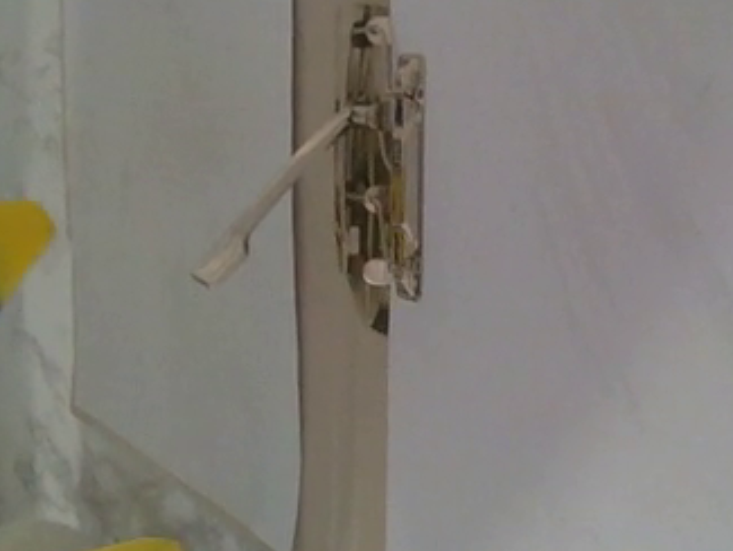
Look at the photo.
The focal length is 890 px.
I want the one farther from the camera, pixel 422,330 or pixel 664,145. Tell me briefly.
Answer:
Of pixel 422,330 and pixel 664,145, the one with the larger depth is pixel 422,330.
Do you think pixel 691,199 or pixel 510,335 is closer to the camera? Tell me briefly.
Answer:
Of pixel 691,199 and pixel 510,335, nearest the camera position is pixel 691,199.
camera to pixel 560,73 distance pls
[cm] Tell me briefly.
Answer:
The distance from the camera to pixel 560,73 is 21.3 cm.
